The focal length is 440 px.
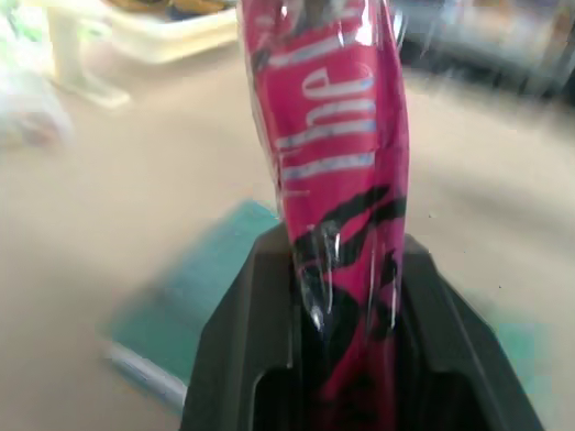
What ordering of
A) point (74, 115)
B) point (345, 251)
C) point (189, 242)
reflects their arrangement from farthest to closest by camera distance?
point (74, 115), point (189, 242), point (345, 251)

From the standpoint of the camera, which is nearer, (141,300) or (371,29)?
(371,29)

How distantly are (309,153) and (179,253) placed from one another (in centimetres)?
26.6

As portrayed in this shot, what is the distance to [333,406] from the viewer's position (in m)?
0.062

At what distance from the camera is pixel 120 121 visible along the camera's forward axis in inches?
17.28

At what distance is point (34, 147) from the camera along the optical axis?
0.380 m

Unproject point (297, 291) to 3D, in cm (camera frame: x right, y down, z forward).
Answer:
(0.2, 1.2, 6.6)

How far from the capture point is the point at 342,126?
0.062 meters

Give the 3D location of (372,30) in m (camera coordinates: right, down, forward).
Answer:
(0.013, -0.028, 0.064)

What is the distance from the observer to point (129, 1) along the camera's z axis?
1.930ft

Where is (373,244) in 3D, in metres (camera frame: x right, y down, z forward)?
(0.012, 0.004, 0.062)

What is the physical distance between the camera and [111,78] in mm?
499

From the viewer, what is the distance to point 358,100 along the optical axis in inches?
2.45

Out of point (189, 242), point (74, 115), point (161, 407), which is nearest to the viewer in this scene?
point (161, 407)

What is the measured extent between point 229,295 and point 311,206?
0.063ft

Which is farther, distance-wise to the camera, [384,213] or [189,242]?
[189,242]

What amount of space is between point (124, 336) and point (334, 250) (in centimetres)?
22.7

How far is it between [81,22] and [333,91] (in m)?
0.511

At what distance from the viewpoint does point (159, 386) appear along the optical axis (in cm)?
23.6

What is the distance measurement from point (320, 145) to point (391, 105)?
13 millimetres

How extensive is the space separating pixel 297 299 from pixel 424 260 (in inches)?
0.95

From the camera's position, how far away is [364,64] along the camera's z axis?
0.063 meters

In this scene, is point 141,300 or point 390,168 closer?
point 390,168
